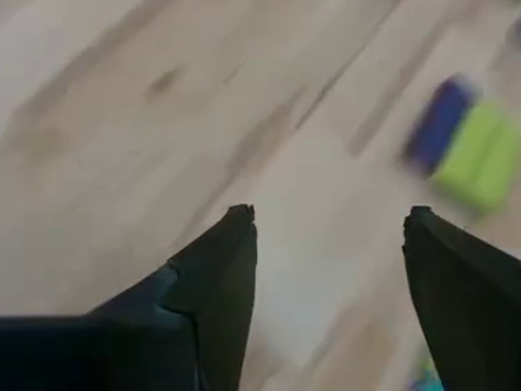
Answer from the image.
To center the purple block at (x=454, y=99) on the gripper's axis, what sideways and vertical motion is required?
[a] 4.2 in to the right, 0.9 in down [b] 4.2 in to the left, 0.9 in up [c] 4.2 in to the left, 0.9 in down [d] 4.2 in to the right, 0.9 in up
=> a
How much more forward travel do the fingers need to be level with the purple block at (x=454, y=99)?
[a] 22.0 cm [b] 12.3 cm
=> a
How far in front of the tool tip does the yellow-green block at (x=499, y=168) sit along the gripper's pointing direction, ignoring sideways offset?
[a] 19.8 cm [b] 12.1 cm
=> a
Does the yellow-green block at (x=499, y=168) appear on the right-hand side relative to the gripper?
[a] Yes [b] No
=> a
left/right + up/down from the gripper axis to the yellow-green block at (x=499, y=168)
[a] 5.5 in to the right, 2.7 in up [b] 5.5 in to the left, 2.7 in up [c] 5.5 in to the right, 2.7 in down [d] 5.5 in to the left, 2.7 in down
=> c
